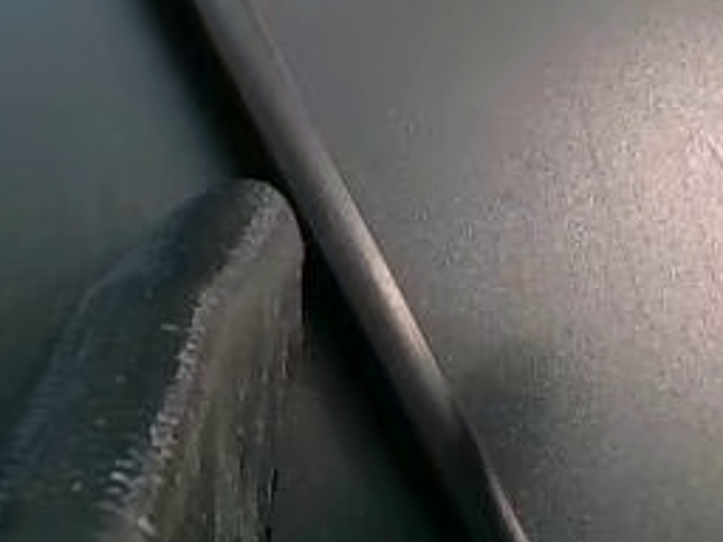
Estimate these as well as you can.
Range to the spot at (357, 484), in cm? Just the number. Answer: 11.4
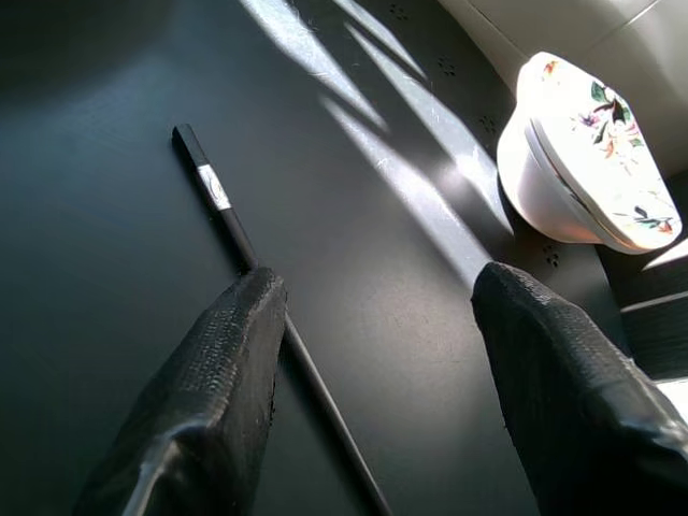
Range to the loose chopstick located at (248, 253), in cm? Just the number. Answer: 18.1
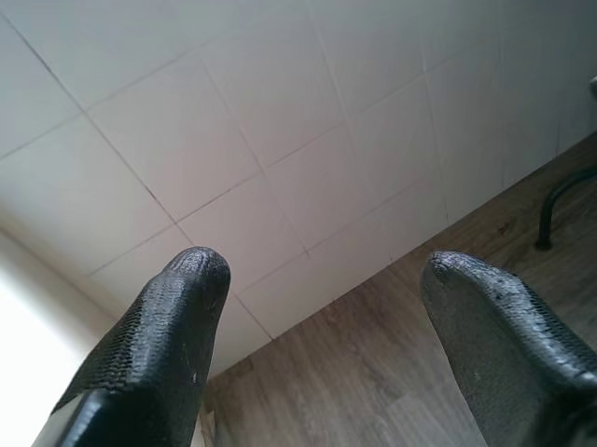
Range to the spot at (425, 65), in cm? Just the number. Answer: 76.9
